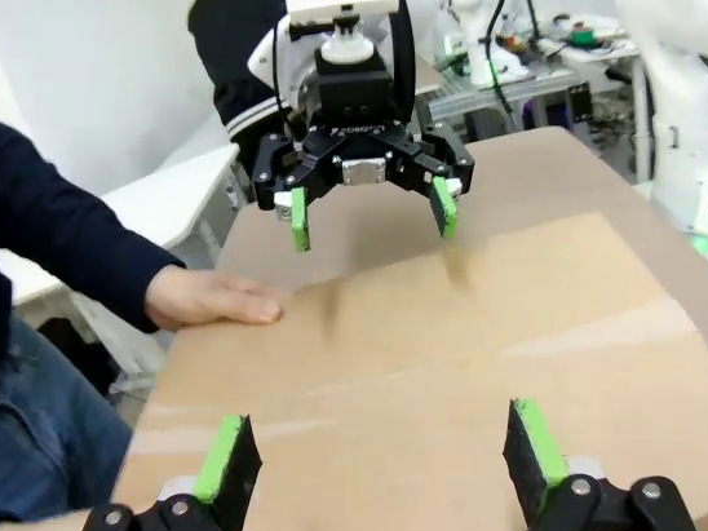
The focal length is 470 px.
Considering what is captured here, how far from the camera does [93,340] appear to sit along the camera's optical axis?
1.97m

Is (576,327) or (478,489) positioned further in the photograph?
(576,327)

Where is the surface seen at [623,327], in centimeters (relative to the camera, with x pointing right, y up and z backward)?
(14.8, -3.3, -22.7)

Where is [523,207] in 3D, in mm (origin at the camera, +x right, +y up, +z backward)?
(213, 73, -559)

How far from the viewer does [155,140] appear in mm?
2097

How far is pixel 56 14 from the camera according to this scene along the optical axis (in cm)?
145.2

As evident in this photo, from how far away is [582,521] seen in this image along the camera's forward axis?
0.08 metres

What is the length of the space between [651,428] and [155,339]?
74.87 inches

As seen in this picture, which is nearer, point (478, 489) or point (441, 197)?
point (478, 489)

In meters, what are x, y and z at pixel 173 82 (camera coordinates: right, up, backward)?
(-1.016, 1.047, -2.393)

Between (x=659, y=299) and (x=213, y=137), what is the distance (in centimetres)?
193.9

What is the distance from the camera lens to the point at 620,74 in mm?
1700

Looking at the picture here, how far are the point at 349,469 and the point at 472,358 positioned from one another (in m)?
0.09

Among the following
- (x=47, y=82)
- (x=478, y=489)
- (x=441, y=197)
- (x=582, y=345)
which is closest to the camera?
(x=478, y=489)

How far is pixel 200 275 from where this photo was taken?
371mm

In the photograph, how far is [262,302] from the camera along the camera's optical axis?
34.1 cm

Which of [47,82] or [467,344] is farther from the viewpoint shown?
[47,82]

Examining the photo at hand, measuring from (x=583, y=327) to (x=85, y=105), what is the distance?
6.427 feet

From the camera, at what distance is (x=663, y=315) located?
0.22 meters

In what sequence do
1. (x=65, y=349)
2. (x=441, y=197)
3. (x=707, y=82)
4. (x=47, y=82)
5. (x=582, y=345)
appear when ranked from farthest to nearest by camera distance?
(x=65, y=349) > (x=47, y=82) > (x=707, y=82) > (x=441, y=197) > (x=582, y=345)

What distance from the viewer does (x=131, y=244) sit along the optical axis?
0.38 metres

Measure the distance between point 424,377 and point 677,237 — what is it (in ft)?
1.22

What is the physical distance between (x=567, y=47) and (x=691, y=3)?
4.342 ft
